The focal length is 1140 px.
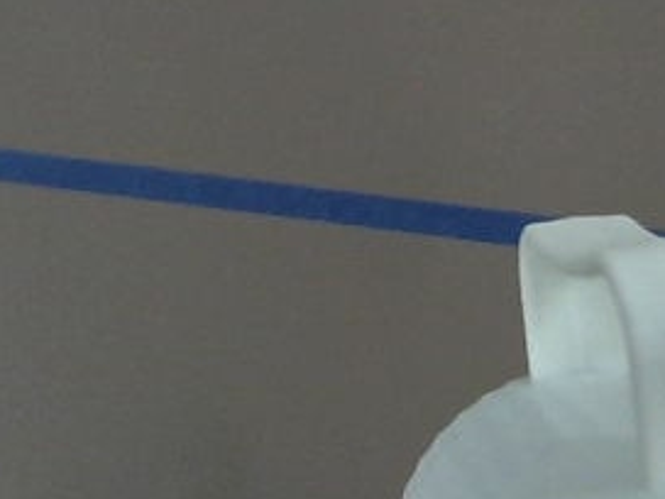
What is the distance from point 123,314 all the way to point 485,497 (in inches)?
7.25

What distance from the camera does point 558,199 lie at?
12.73 inches

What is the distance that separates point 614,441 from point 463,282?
163 mm

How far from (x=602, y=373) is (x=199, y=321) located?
17.7cm

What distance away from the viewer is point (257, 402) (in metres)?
0.338

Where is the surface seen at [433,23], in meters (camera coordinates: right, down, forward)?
(0.029, -0.065, 0.324)

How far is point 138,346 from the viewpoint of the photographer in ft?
1.119

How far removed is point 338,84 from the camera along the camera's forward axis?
0.329 meters

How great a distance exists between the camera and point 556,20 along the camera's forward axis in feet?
1.050

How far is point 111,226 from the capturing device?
340 millimetres

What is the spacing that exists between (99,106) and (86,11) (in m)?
0.029

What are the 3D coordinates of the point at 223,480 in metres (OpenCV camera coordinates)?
(-0.032, 0.067, 0.341)

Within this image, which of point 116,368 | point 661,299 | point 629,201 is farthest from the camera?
point 116,368

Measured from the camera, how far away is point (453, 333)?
0.330 m

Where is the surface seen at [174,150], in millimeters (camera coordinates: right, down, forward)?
(-47, -29, 336)

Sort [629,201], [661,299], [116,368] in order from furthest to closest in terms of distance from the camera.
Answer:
[116,368] → [629,201] → [661,299]

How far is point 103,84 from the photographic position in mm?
337

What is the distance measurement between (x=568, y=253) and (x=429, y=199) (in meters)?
0.144

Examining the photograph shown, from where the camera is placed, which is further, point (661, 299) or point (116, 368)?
point (116, 368)

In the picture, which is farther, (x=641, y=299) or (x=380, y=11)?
(x=380, y=11)

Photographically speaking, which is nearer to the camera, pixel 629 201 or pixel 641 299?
pixel 641 299

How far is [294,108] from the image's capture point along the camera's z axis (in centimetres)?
33.1

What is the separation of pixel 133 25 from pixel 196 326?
9.1 centimetres
